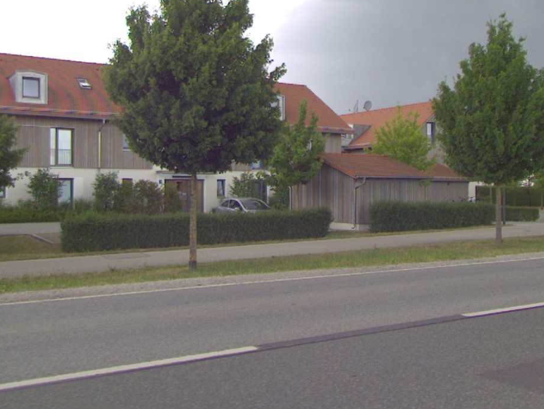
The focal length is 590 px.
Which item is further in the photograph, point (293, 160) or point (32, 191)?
point (32, 191)

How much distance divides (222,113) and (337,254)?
5639 millimetres

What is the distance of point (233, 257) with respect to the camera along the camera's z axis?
16324 millimetres

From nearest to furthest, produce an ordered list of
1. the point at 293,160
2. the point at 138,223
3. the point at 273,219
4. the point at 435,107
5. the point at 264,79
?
the point at 264,79 → the point at 138,223 → the point at 435,107 → the point at 273,219 → the point at 293,160

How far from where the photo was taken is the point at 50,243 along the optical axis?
65.1ft

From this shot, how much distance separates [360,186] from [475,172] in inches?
292

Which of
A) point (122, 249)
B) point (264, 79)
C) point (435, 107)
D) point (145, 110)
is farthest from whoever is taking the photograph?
point (435, 107)

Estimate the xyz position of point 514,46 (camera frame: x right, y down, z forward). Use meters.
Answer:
(8.25, -5.23, 20.86)

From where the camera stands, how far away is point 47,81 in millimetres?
34703

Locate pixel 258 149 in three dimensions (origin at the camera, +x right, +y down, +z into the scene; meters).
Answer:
(-0.34, -1.28, 14.11)

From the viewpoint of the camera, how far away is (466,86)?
67.6ft

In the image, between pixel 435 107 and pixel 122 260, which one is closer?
pixel 122 260

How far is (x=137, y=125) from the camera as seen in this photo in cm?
1335

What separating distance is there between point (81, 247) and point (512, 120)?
14.4 meters

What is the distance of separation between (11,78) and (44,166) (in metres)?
5.68

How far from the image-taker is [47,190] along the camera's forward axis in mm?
30985

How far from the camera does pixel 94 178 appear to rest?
34651 mm

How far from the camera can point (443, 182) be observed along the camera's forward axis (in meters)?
53.0

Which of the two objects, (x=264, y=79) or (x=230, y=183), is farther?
(x=230, y=183)

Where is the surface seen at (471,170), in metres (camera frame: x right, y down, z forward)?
(6.79, -1.14, 21.00)

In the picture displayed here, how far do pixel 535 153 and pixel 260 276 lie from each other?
13.3 meters

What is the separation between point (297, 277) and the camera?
10.1 metres

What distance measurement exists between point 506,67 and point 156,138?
13213mm
